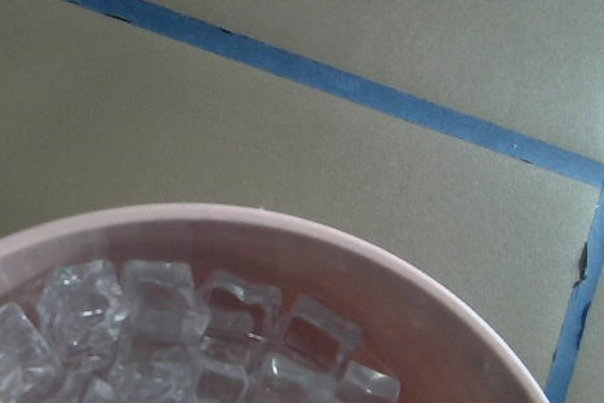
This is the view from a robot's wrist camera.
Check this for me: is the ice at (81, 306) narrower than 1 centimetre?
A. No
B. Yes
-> A
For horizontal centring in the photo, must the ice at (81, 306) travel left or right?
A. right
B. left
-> A
